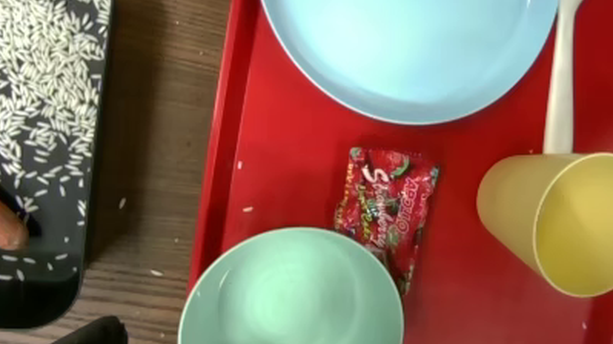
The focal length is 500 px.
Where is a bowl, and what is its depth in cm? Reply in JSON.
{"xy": [292, 318], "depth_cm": 30.8}
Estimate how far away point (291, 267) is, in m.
0.303
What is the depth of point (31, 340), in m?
0.275
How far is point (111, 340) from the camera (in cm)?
9.0
